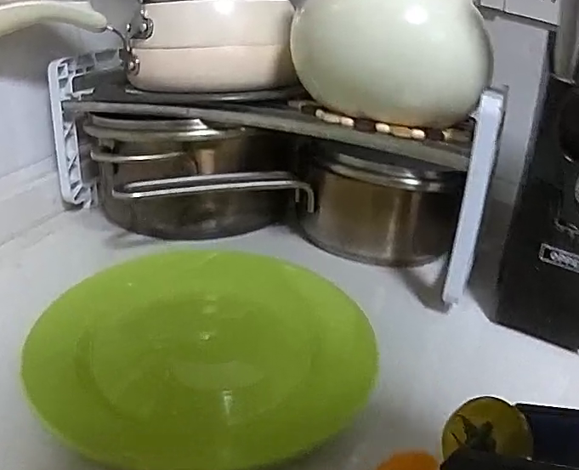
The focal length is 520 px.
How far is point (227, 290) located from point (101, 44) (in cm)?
34.5

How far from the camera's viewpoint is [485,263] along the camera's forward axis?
487 millimetres

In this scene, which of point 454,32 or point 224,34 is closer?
point 454,32

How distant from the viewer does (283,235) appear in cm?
50.0

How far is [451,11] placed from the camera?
0.334 meters

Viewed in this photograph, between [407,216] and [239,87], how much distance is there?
177 mm

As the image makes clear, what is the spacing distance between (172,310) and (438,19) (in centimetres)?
28.0

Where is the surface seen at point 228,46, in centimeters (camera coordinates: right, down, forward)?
(-4.6, -16.3, 42.4)

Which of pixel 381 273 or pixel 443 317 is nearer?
pixel 443 317

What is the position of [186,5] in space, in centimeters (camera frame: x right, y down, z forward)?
(-8.0, -20.4, 41.9)

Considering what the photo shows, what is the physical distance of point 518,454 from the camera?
13.8cm

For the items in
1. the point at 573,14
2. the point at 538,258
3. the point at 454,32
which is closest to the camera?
the point at 573,14

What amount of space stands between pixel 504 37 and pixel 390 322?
1.091 feet

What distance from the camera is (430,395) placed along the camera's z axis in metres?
0.308

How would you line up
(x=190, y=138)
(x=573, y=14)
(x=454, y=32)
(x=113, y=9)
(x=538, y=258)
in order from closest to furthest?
1. (x=573, y=14)
2. (x=454, y=32)
3. (x=538, y=258)
4. (x=190, y=138)
5. (x=113, y=9)

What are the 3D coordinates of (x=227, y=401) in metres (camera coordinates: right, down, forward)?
(-0.035, 0.094, 0.283)

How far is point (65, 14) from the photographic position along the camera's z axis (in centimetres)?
40.5

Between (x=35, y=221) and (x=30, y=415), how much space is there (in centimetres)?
28.9

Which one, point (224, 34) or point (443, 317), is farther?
point (224, 34)

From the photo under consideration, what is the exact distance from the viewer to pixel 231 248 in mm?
473

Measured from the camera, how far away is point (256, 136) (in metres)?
0.457

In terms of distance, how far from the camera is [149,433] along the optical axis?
9.74 inches

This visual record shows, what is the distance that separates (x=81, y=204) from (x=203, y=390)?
1.098ft
